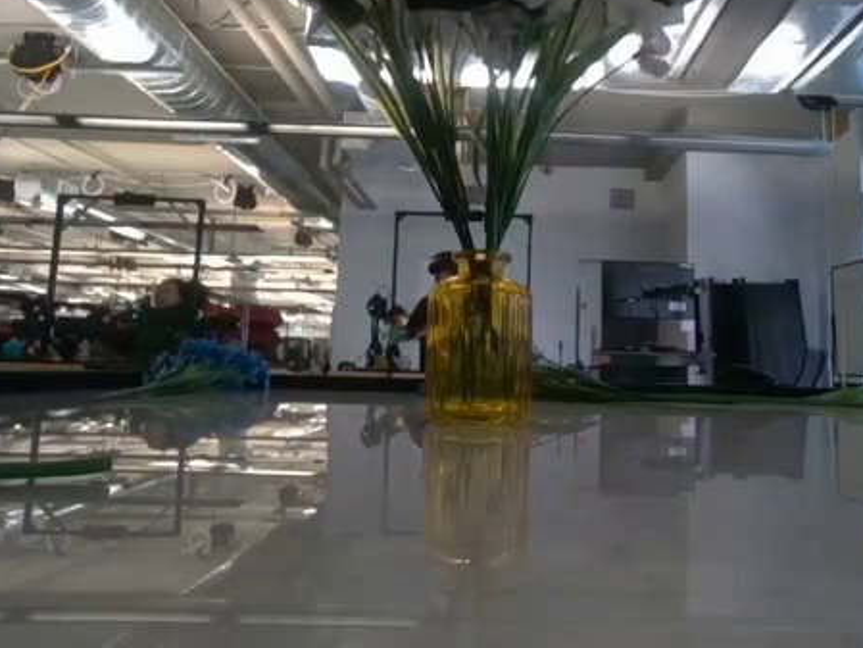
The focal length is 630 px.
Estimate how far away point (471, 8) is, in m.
0.359
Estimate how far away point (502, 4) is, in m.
0.364
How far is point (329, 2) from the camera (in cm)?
36.6
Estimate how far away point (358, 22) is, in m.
0.371
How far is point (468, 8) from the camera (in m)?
0.359
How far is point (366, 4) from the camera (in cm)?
35.9
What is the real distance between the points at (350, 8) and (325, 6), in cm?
2.1
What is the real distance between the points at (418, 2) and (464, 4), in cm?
2.6
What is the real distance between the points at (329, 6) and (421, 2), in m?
0.062
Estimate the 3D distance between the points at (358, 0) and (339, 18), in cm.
2.1
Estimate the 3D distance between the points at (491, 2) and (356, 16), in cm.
7.9
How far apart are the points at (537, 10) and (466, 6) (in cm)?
4.5
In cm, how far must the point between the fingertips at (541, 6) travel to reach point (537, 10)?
1.1
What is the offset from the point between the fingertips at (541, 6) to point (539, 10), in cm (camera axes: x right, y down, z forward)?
-0.1, 0.6, -0.9
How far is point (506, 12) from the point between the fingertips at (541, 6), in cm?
2.6
